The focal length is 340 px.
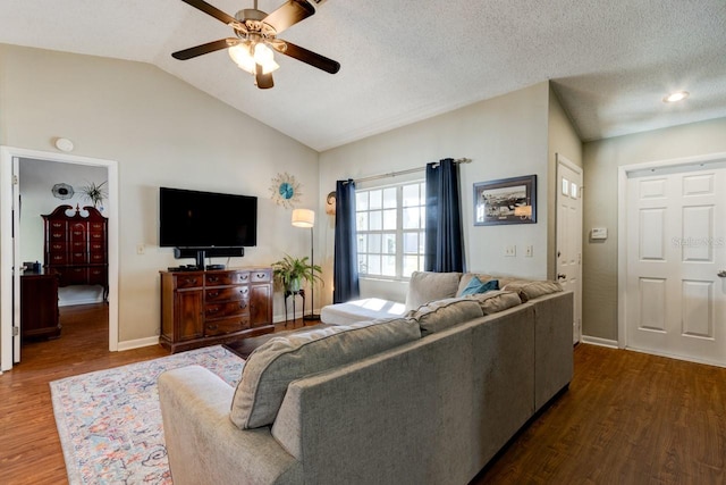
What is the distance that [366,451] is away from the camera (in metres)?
1.06

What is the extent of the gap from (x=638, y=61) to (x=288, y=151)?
4.06 m

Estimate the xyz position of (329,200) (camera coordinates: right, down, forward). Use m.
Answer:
(-0.52, -0.65, 5.16)

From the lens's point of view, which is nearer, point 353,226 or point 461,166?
point 461,166

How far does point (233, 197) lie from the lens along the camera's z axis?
14.2 ft

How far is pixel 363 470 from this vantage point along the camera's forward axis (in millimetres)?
1052

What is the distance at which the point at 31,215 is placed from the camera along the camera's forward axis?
5.88 metres

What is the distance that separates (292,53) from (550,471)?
9.64ft

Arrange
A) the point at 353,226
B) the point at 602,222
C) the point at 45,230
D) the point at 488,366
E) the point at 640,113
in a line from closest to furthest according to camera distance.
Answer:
the point at 488,366 < the point at 640,113 < the point at 602,222 < the point at 353,226 < the point at 45,230

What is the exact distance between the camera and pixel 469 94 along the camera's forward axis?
3.37 meters

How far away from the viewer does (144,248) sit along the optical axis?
3.82 metres

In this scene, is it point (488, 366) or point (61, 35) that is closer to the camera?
point (488, 366)

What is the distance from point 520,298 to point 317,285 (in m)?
3.65

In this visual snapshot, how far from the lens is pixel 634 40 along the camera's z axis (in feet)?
7.71

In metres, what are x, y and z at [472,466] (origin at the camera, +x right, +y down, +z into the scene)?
(0.51, 1.04, 1.56)

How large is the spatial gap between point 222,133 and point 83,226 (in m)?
4.08

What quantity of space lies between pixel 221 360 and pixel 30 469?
5.24 ft

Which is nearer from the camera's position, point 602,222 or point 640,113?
point 640,113

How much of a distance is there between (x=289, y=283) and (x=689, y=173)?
4.60m

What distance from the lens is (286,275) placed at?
4.64m

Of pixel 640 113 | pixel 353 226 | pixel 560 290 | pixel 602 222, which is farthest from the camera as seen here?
pixel 353 226

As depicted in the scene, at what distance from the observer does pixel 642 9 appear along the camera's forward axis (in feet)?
6.93

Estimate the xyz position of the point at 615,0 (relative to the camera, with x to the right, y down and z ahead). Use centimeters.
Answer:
(156, -150, 208)
